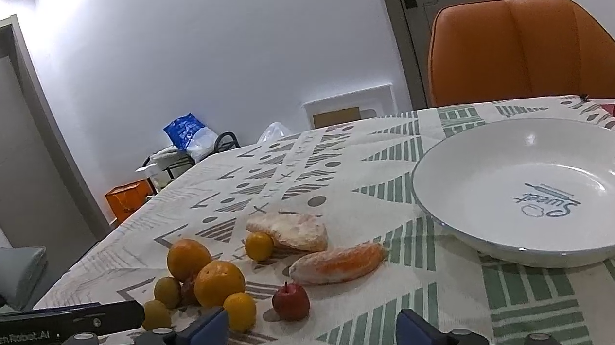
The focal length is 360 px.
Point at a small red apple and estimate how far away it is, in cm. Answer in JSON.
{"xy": [291, 301], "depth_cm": 22.7}
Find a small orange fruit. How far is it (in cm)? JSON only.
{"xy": [221, 279], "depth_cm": 24.9}
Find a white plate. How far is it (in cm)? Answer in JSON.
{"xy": [532, 192], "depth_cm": 25.3}
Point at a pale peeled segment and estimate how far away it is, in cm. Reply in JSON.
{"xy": [299, 231], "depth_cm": 28.1}
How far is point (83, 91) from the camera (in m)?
2.126
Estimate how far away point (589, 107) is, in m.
0.333
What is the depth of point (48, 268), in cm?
130.4
